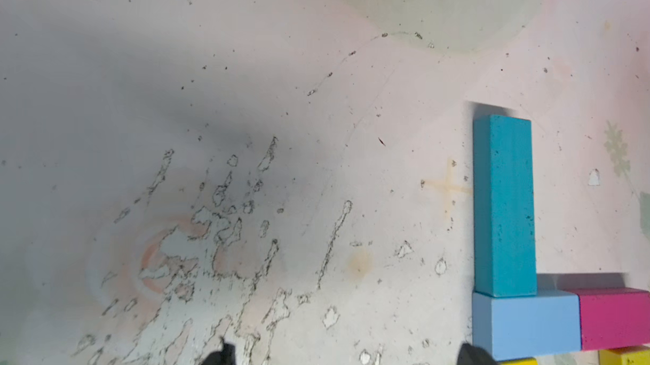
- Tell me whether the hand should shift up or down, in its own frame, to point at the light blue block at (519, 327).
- Down
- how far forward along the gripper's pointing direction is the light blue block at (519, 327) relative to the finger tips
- Approx. 5.9 cm
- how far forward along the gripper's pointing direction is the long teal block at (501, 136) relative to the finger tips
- Approx. 11.0 cm
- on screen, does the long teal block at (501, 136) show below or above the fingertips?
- Above
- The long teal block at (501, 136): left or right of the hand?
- Right
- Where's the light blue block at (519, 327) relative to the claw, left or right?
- Right
